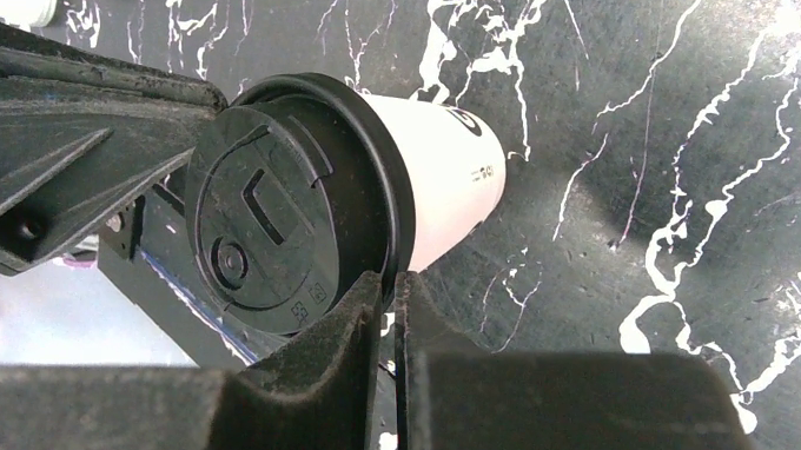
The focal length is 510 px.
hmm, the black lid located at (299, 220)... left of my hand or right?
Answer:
The black lid located at (299, 220)? left.
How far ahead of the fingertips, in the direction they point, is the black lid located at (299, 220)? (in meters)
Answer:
About 0.010 m, forward only.
